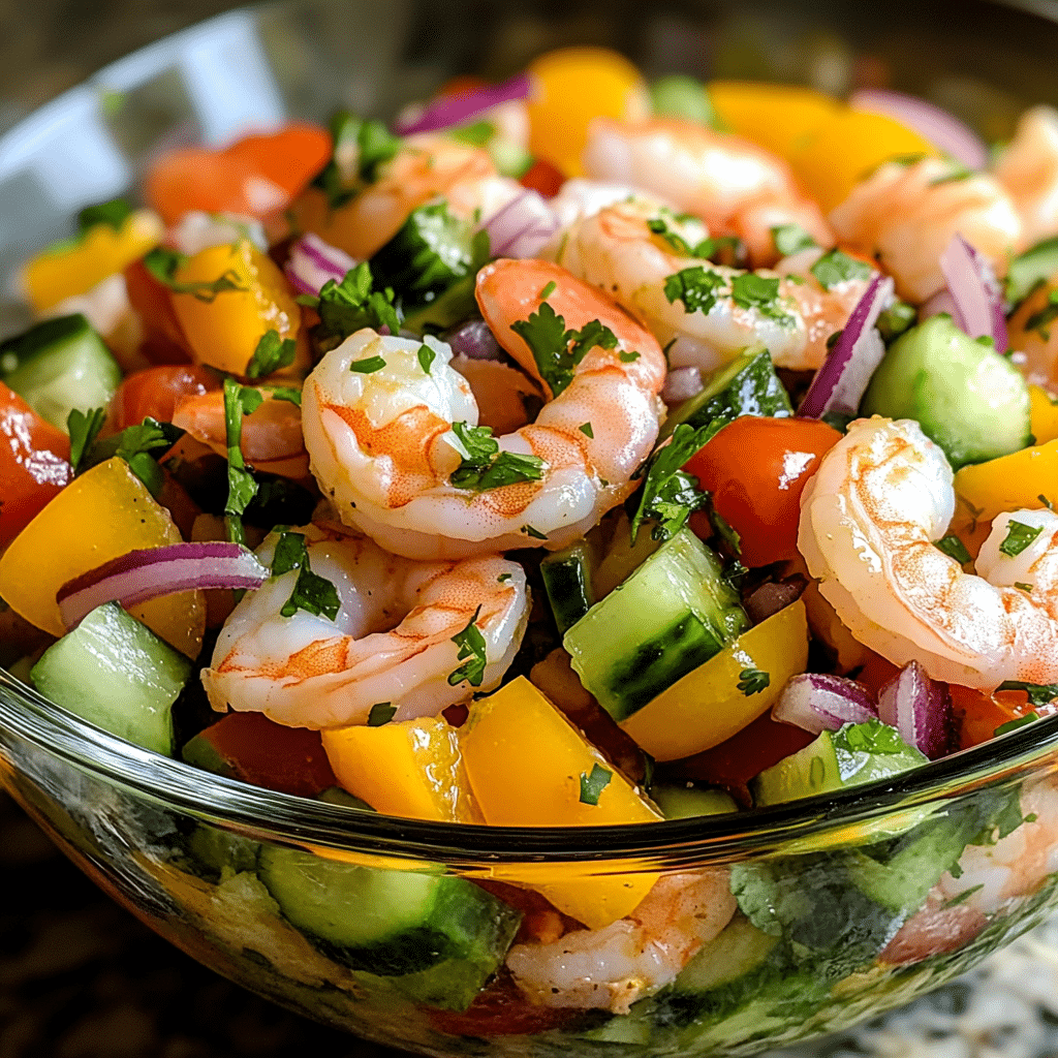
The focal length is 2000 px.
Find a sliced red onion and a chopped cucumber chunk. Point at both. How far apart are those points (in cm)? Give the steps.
Sliced red onion: at (159, 577), depth ≈ 26.4 cm
Chopped cucumber chunk: at (656, 626), depth ≈ 25.2 cm
Difference in the image plane ≈ 6.5 cm
Depth difference = 26.4 - 25.2 = 1.2 cm
Distance = √(difference in the image plane² + depth difference²) = √(6.5² + 1.2²) = 6.6 cm
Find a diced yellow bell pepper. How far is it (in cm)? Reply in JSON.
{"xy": [550, 795], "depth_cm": 24.6}
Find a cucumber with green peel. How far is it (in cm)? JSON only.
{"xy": [394, 922], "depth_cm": 23.9}
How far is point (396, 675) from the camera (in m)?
0.244
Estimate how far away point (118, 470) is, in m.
0.276
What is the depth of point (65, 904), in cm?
31.2
